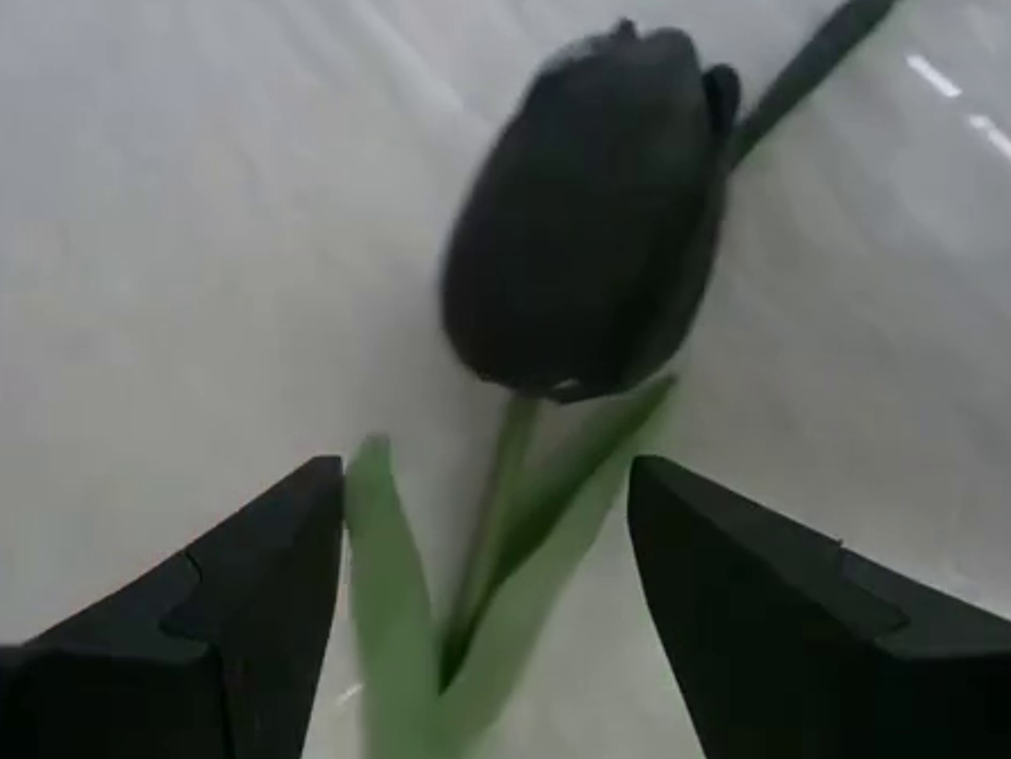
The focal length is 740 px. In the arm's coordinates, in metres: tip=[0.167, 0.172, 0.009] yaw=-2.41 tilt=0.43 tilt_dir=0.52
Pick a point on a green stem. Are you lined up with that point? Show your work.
Green stem: pixel (462, 626)
Spot straight below the gripper: (542, 448)
Gap right in the image: about -0.015 m
Gap up in the image: about -0.039 m
Image right, in the arm's axes = (cos(yaw), sin(yaw)) = (cos(-2.41), sin(-2.41)) = (-0.744, -0.668)
Image up, in the arm's axes = (-sin(yaw), cos(yaw)) = (0.668, -0.744)
Move = gap right * image right + gap up * image up = -0.015 * (-0.744, -0.668) + (-0.039) * (0.668, -0.744) = (-0.015, 0.039) m
Target = tip + move = (0.167, 0.172) + (-0.015, 0.039) = (0.152, 0.211) m
Length of the move = sqrt((-0.015)^2 + 0.039^2) = 0.042 m
Lined up (within 0.02 m)? 0.042 >= 0.02, so no
